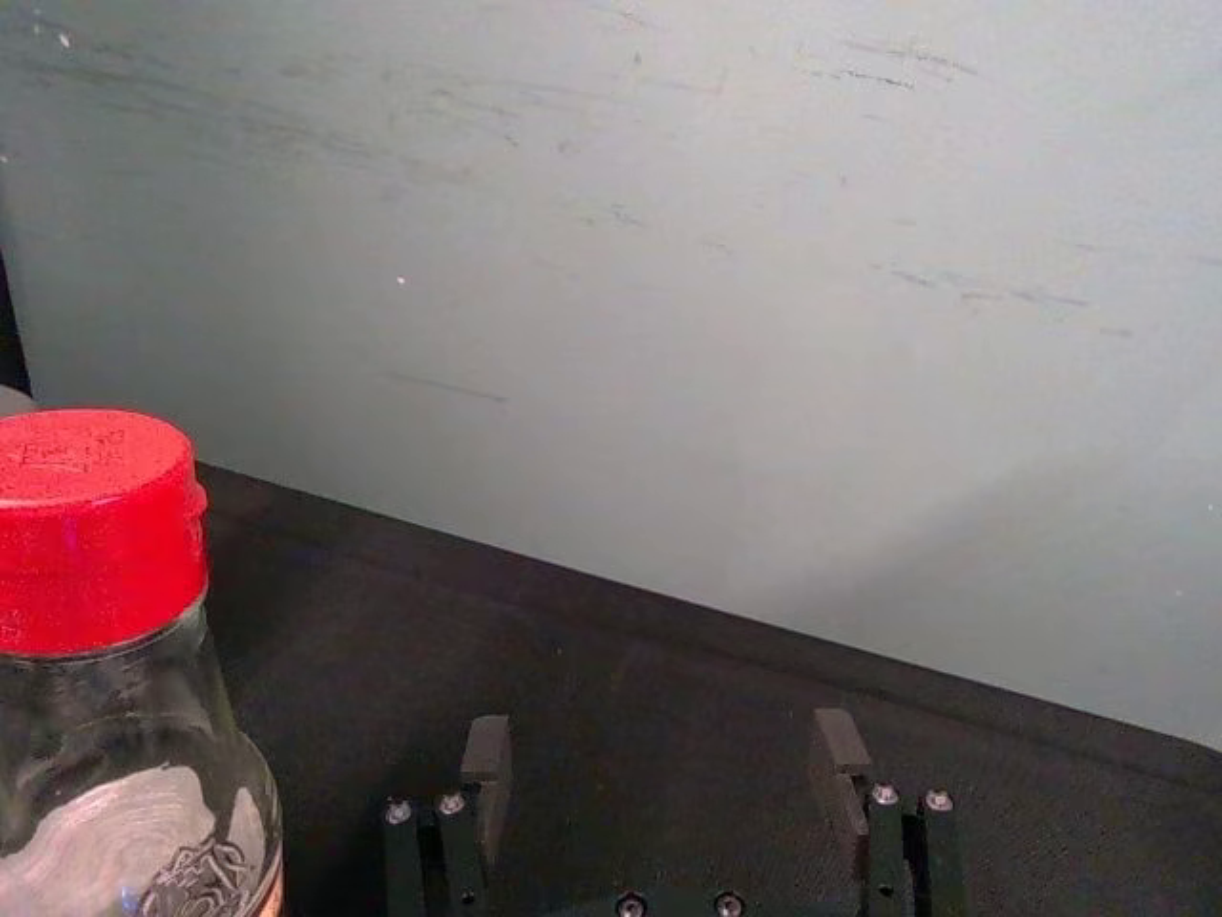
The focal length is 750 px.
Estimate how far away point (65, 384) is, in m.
0.79
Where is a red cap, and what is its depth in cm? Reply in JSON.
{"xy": [104, 497], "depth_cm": 9.0}
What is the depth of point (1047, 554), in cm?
63.9
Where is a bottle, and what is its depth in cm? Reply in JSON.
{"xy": [134, 663], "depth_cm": 10.9}
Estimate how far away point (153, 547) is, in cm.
9.7
